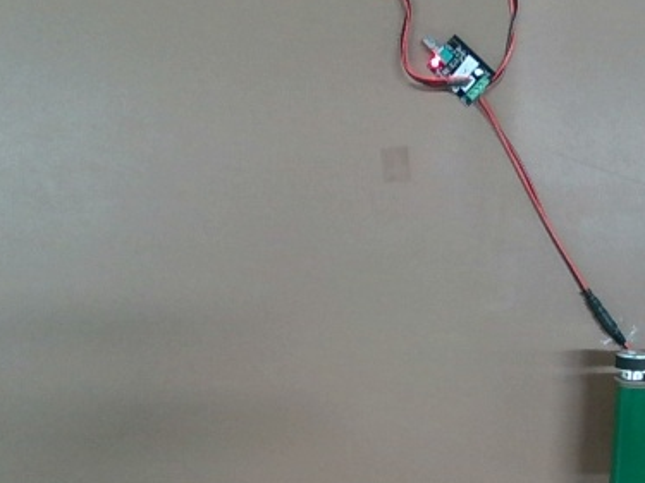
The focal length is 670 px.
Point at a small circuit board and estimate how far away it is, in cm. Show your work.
Pixel: (453, 59)
Endpoints: (430, 38), (484, 92)
Size in the image = sqrt((484 - 430)^2 + (92 - 38)^2) = 76 px
Actual size ≈ 6.3 cm
Distance = focal length * actual size / size in the image = 670 * 6.3 / 76 = 55.5 cm
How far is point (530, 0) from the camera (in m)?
0.556
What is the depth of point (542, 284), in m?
0.592
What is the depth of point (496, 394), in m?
0.606
